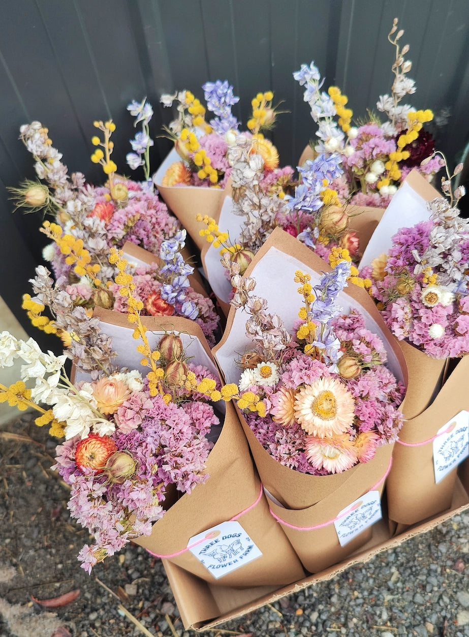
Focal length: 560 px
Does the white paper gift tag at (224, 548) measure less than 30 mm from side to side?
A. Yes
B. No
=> B. No
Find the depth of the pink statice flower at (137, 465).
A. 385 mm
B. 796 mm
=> A. 385 mm
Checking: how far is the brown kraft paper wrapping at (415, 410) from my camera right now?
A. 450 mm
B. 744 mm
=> A. 450 mm
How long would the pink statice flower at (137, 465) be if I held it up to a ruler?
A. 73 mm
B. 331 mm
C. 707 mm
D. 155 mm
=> D. 155 mm
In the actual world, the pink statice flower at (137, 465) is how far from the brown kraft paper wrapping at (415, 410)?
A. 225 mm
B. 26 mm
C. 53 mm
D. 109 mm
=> A. 225 mm
